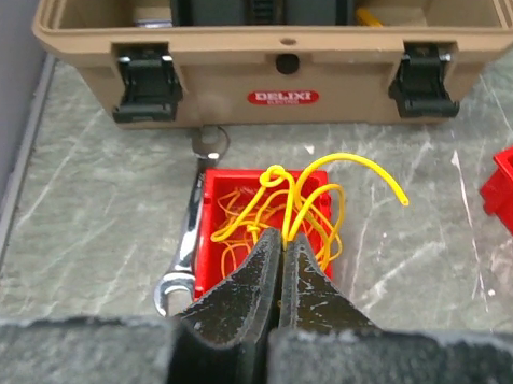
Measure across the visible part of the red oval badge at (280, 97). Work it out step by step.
Physical span ≈ 7.7 cm
Edges: (248, 97), (318, 97)
Span in the image = 318 − 248 = 70 px
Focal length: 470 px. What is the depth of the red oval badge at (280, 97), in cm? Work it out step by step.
Distance = focal length × physical span ÷ span in the image = 470 × 7.7 ÷ 70 = 51.7 cm
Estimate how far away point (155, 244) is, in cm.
50.0
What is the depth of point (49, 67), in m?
0.605
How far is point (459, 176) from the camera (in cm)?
55.6
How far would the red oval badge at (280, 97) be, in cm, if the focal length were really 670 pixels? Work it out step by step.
Distance = focal length × physical span ÷ span in the image = 670 × 7.7 ÷ 70 = 73.7 cm
